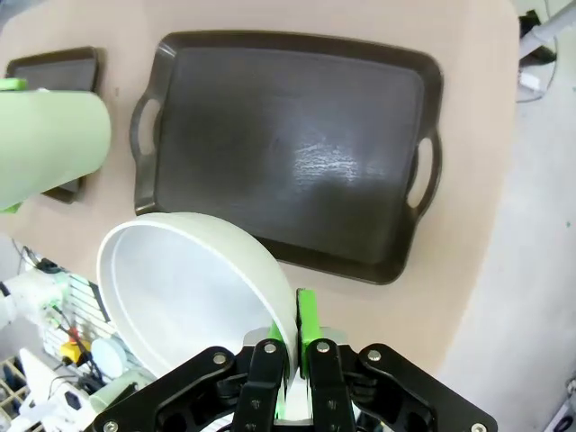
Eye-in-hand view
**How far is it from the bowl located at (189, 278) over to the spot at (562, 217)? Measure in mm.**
1593 mm

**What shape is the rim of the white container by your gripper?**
Its rim is round.

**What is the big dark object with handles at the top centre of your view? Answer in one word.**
Tray

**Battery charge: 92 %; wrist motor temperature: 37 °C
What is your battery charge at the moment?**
My battery charge is 92 %.

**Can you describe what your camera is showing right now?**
I'm looking down at a tan table that holds a large dark item with two handles, with part of another dark item to its left. My green-tipped gripper is at a white, round, open container near the bottom, and a pale green object comes in from the left. Cables and other equipment are visible past the table at the lower left.

